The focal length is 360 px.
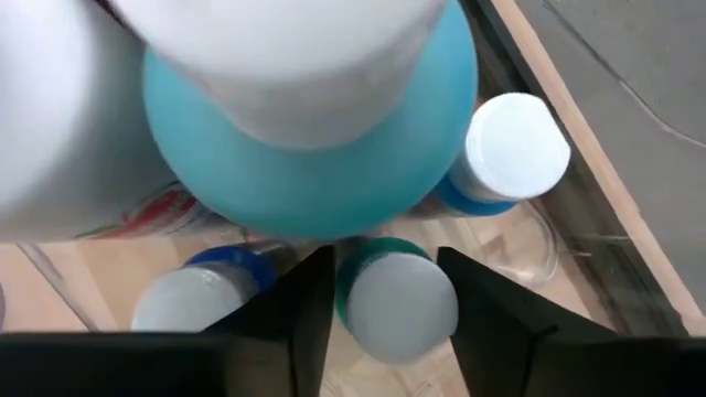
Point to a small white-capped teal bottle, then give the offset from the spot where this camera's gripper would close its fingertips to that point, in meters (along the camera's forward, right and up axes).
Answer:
(395,298), offset (-0.029, -0.001, -0.003)

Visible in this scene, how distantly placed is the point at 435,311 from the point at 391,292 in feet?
0.037

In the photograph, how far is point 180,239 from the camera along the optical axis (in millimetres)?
181

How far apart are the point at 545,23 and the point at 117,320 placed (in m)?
0.273

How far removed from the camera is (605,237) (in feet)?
0.607

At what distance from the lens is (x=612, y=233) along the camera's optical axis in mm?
185

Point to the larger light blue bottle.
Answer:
(314, 143)

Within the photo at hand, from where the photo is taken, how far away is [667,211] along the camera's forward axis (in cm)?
18.8

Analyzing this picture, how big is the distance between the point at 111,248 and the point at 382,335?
16.3cm

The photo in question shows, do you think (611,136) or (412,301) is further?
(611,136)

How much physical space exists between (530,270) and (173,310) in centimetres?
17.0

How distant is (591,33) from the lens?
195 millimetres

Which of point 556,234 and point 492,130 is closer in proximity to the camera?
point 492,130

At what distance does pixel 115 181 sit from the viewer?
6.0 cm

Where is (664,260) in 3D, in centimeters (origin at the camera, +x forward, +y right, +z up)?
(18.5, 16.4, -3.1)

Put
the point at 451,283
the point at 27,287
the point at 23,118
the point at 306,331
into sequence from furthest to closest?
the point at 27,287
the point at 451,283
the point at 306,331
the point at 23,118

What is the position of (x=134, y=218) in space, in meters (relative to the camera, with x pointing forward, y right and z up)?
(0.073, -0.045, -0.004)

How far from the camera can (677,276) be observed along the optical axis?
18.5 cm

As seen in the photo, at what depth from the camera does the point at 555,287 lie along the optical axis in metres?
0.184
